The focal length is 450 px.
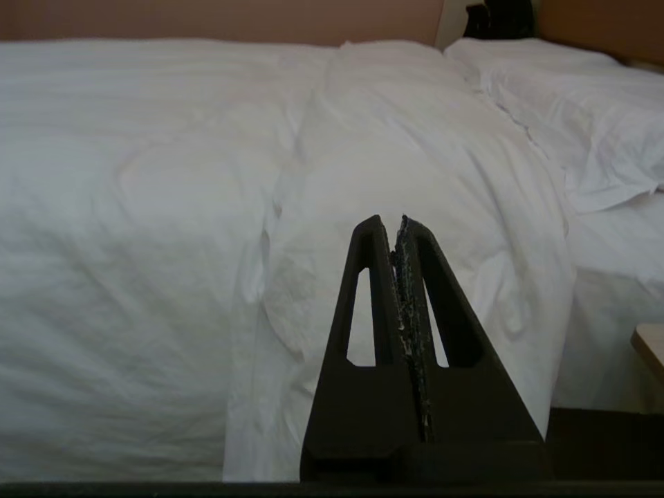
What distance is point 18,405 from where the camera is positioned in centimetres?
58.1

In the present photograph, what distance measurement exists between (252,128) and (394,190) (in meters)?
0.358

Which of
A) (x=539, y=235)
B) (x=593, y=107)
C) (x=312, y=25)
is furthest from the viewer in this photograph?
(x=312, y=25)

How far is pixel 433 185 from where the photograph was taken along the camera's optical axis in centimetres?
49.9

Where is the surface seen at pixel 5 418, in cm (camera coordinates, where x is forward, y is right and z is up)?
(58.6, -40.9, -21.3)

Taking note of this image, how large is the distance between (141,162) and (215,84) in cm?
54.2

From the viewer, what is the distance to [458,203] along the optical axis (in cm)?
48.9

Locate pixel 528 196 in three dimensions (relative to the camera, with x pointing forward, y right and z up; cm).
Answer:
(48.0, 21.7, 5.8)

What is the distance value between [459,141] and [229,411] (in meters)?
0.427

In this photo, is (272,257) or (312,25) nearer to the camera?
(272,257)

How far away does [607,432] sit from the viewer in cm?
62.3

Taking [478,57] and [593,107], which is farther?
[478,57]

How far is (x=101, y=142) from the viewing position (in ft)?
2.206

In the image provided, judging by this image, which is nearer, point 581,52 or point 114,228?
point 114,228

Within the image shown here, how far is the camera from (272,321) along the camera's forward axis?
18.79 inches

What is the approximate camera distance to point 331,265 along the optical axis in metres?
0.461

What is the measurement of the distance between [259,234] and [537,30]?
6.612 ft

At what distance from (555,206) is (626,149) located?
21.7 cm

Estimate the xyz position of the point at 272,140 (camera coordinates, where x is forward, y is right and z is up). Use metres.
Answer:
(0.702, -0.091, 0.169)

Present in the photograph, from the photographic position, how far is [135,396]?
0.567 m

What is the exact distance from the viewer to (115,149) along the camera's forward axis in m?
0.659

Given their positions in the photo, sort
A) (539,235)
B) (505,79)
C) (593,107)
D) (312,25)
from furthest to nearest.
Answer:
(312,25), (505,79), (593,107), (539,235)

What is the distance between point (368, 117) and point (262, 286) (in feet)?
0.970
